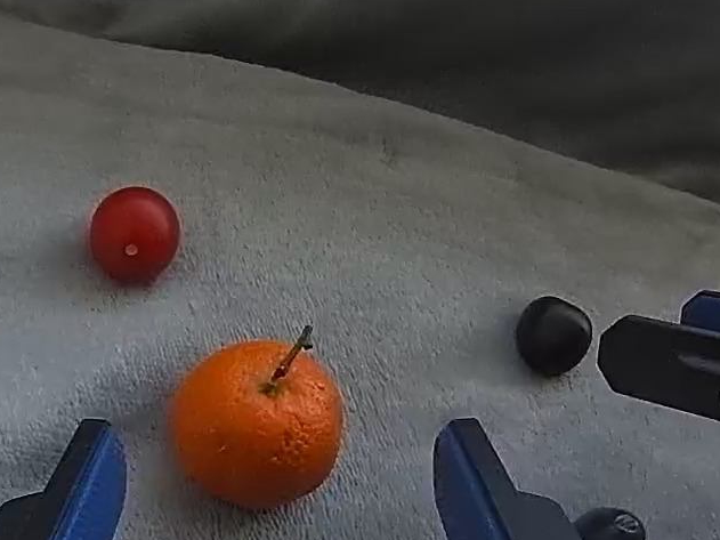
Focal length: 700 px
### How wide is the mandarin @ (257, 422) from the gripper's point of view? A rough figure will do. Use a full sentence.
The mandarin @ (257, 422) measures 4 centimetres across.

